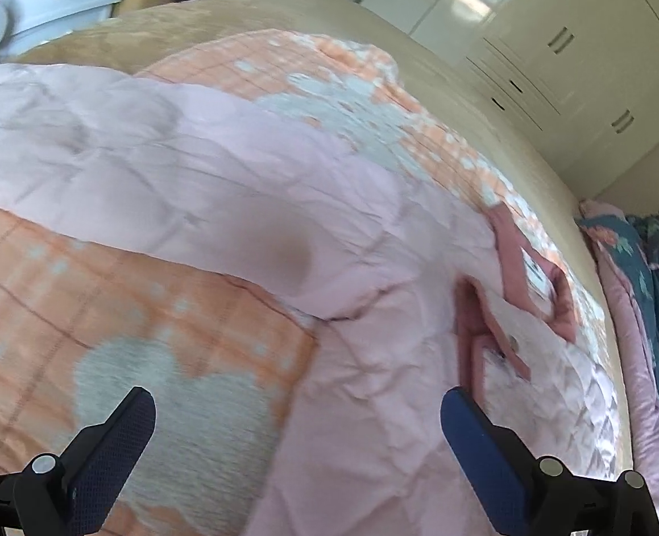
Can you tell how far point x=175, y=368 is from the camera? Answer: It's 0.169 metres away.
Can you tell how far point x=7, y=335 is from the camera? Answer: It's 0.119 metres away.
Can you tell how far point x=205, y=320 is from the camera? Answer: It's 0.192 metres away.
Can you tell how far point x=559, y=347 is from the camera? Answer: It's 0.343 metres away.
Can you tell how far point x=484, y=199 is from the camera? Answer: It's 0.551 metres away.
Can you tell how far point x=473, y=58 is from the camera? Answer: It's 2.004 metres away.
